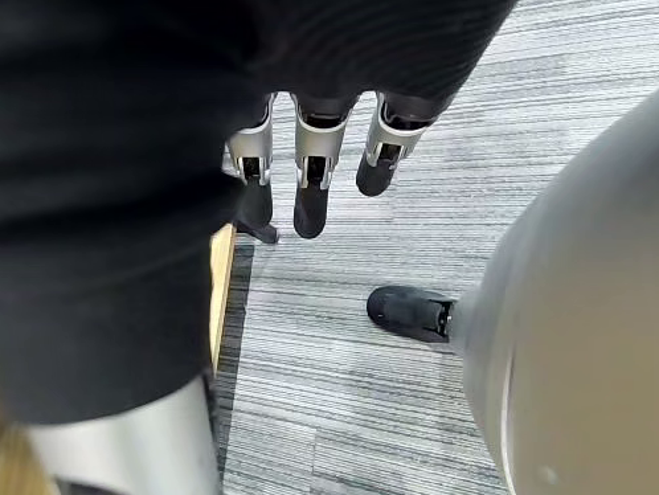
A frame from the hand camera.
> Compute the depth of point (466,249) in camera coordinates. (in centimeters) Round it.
55
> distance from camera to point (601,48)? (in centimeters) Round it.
55
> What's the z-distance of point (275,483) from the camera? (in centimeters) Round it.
56
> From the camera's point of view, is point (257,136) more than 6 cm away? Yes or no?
yes
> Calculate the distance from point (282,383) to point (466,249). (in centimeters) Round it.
32
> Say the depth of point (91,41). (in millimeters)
39
